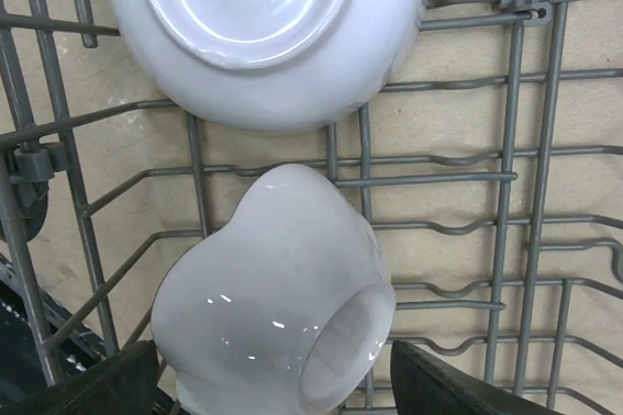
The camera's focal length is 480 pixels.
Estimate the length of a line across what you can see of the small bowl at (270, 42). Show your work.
Real span ≈ 8.9 cm
Opposite edges: (130, 47), (410, 47)
Span in the image = 410 - 130 = 280 px
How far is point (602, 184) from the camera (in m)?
0.194
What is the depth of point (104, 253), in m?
0.230
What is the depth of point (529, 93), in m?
0.185
